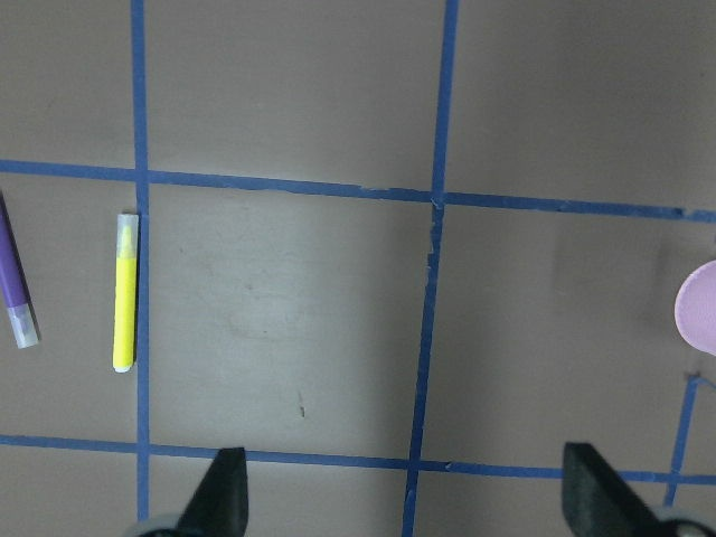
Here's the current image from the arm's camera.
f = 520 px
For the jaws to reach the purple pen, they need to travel twelve inches to the left, one inch up and ten inches forward.
